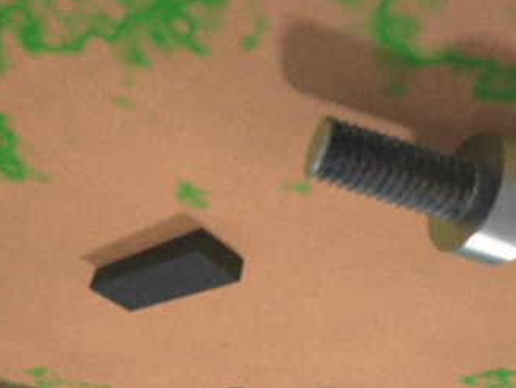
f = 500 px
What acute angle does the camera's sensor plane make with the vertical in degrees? 38
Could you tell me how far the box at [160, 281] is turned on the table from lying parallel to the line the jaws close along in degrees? 42
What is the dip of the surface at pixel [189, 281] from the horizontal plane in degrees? 0
